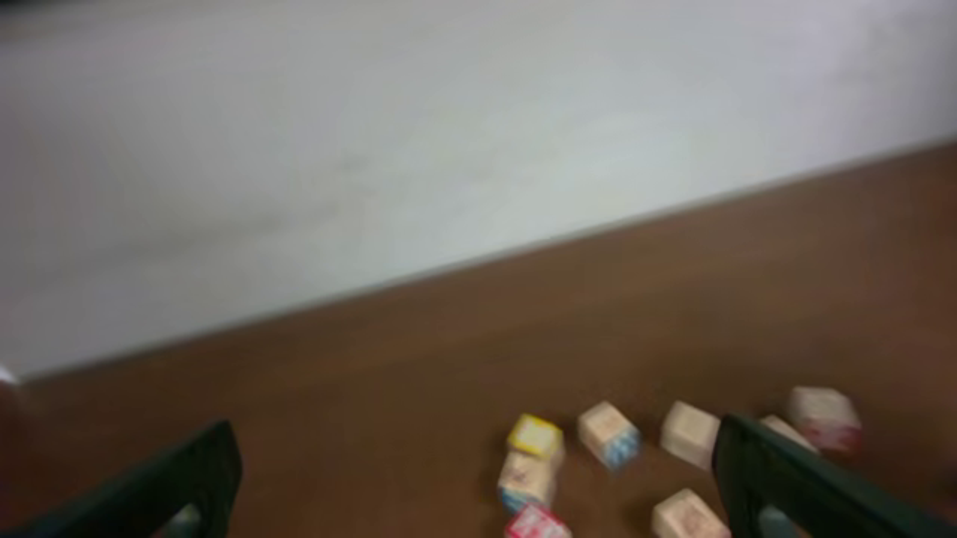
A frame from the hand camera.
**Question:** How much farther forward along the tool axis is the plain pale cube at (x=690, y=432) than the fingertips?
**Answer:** 20.7cm.

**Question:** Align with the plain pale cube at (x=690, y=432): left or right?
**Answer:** Right.

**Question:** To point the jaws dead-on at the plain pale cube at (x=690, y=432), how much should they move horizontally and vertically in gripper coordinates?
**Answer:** Right: 16.0cm and down: 20.2cm.

